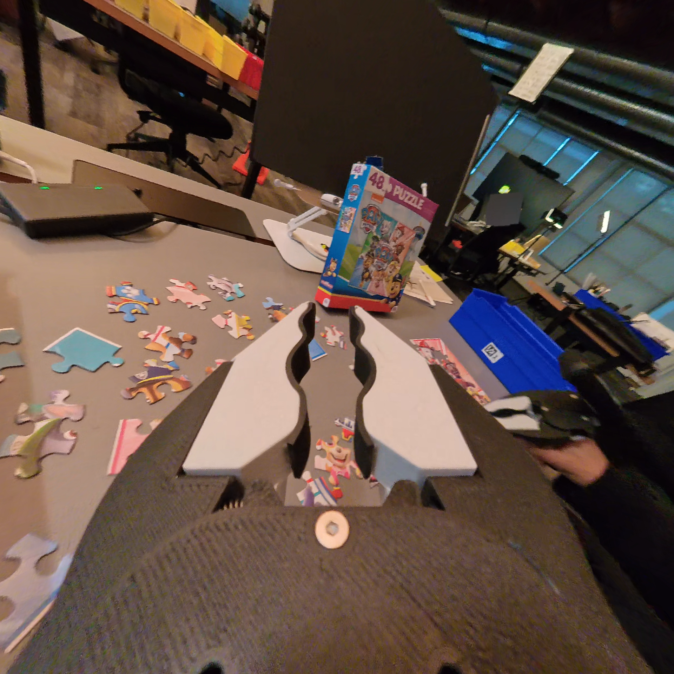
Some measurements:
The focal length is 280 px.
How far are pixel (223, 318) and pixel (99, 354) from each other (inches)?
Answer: 5.0 in.
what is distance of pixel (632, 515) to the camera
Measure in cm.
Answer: 36.8 cm.
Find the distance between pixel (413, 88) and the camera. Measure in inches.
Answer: 17.4 in.
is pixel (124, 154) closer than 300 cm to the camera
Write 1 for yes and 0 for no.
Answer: 1
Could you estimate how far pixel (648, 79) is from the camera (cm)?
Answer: 338.6 cm.
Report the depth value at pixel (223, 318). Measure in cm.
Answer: 34.7 cm.
